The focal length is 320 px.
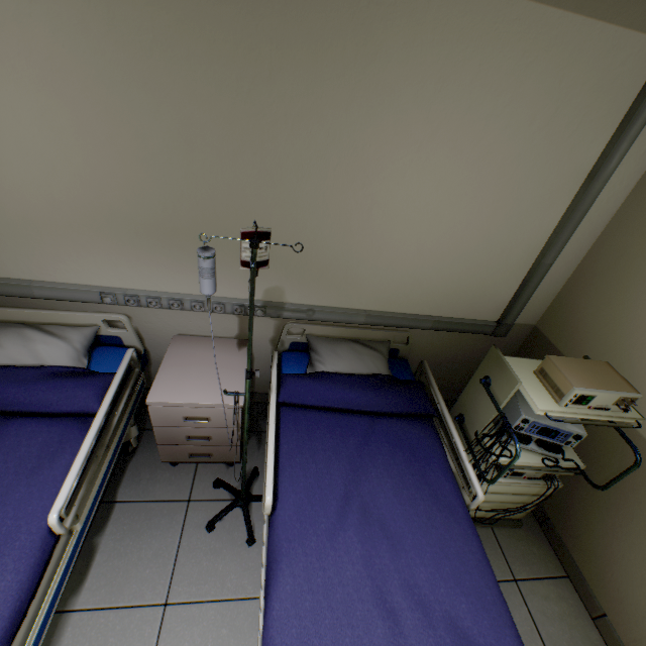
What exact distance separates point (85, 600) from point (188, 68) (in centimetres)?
252

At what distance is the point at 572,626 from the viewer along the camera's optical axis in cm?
184

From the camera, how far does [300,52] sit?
4.48 feet

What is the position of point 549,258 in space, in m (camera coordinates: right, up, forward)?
(1.44, 0.41, 2.05)

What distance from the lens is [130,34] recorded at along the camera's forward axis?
1.28 meters

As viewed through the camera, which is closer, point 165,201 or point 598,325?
point 165,201

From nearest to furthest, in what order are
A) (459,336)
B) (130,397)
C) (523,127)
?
1. (523,127)
2. (130,397)
3. (459,336)

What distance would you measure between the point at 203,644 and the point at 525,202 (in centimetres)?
284

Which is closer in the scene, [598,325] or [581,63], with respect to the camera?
[581,63]

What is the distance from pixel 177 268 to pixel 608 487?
2639 millimetres

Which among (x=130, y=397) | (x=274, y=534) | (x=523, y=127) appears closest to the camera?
(x=274, y=534)

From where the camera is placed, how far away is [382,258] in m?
2.00

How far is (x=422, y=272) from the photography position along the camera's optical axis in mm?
2084

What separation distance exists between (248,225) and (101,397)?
120 cm

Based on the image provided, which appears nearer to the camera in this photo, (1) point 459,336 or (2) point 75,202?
(2) point 75,202

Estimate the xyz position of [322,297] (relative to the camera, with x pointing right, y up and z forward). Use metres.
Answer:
(0.00, 0.17, 2.13)

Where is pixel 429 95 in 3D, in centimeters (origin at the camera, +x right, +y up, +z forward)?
(49, 106, 150)

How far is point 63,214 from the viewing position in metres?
1.67

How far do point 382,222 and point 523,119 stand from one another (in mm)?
821

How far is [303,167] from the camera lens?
5.38 feet

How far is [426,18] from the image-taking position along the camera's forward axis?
133 cm

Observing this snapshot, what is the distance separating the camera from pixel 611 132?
5.48 ft

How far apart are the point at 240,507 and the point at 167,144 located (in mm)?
2014
